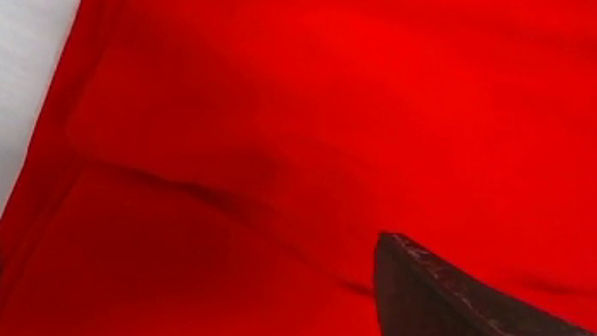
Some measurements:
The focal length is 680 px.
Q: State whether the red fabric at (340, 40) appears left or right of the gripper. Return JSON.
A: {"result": "right"}
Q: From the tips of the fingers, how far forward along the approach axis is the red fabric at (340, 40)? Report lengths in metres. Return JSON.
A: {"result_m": 0.074}
